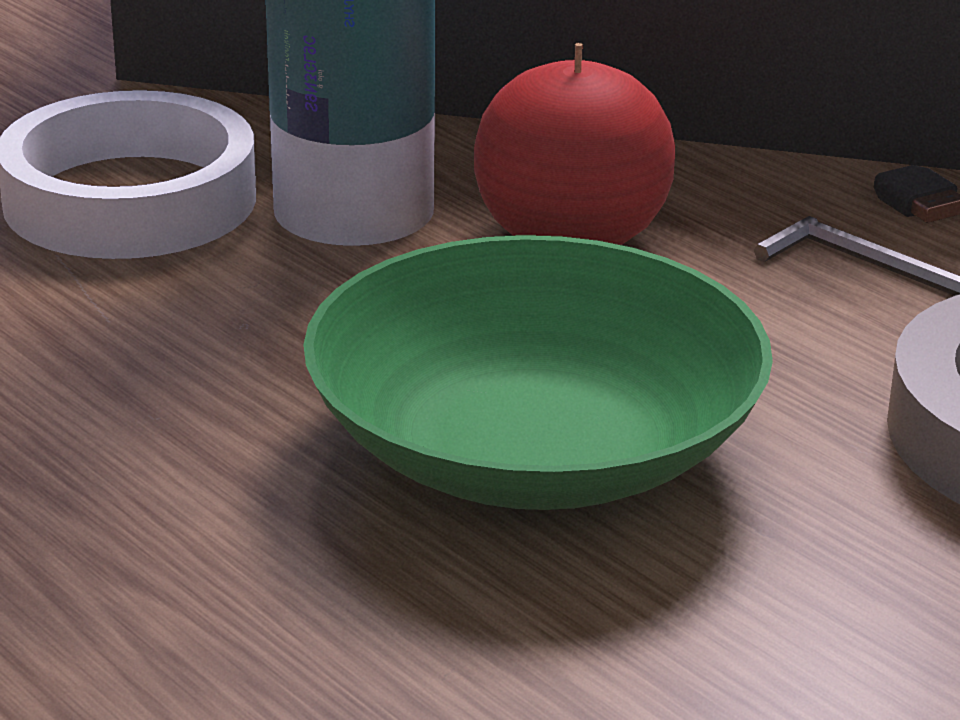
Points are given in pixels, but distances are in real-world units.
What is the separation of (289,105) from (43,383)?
14.0 cm

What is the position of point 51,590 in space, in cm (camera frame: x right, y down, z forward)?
(-12.0, 6.5, 61.7)

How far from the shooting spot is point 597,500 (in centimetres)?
62.7

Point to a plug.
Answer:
(918, 193)

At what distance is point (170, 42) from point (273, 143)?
0.133 metres

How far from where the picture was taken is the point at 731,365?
0.682m

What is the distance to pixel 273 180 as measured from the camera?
81.0 centimetres

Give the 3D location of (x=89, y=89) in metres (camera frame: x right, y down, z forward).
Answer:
(-0.163, -0.113, 0.916)

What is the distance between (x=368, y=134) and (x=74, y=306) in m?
0.119

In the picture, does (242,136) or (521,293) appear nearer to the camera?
(521,293)

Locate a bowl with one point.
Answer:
[537,368]

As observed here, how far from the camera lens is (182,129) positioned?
2.790 ft

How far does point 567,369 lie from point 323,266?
115 mm

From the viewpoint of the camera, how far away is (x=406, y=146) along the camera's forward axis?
78.7 cm

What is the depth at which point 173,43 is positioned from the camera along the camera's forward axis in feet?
2.987

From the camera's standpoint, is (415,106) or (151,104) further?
(151,104)

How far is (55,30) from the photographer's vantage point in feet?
3.185

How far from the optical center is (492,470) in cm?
60.8

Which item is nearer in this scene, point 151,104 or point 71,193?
point 71,193
